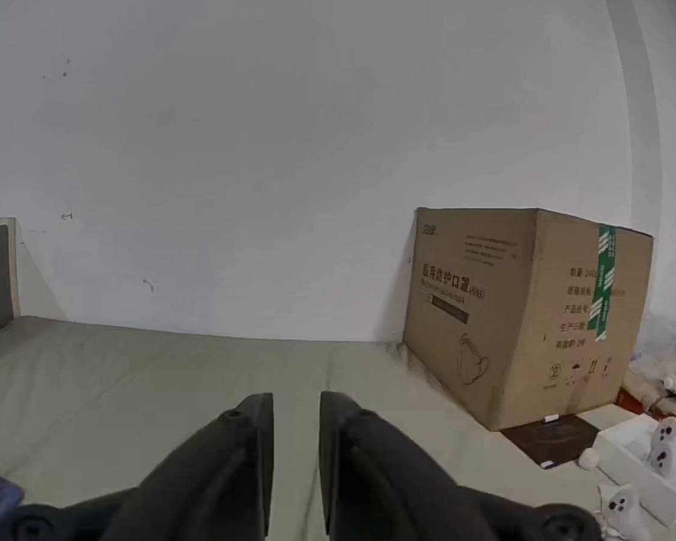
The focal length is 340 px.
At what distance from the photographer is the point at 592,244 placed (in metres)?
0.659

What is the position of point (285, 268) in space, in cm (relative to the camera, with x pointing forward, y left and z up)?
(114.3, 17.6, 0.8)

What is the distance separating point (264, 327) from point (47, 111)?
1176 mm

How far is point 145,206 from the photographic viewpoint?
1005 mm

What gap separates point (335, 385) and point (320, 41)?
1124 millimetres

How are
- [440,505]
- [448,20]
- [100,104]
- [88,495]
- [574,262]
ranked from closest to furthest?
[440,505]
[88,495]
[574,262]
[100,104]
[448,20]

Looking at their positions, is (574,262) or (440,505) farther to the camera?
(574,262)

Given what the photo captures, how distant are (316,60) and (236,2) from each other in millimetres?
383

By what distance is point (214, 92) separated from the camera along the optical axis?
991 millimetres

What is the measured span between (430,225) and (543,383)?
0.615 meters

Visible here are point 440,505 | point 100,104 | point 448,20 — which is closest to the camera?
point 440,505

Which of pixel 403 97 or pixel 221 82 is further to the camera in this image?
pixel 403 97

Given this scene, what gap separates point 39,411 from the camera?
18.78 inches

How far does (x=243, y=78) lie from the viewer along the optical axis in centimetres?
100.3

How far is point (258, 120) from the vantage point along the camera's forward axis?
104.0cm

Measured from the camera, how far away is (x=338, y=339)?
1227 mm

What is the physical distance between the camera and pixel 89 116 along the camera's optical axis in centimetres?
89.9

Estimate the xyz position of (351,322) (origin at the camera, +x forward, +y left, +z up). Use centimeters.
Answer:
(122.5, -5.2, -18.6)

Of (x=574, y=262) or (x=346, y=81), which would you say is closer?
(x=574, y=262)

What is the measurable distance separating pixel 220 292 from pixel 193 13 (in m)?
1.031

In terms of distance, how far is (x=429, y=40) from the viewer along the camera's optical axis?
3.614ft

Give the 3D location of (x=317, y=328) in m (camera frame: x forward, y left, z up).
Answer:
(1.200, 0.073, -0.207)

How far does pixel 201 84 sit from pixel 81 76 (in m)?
0.487
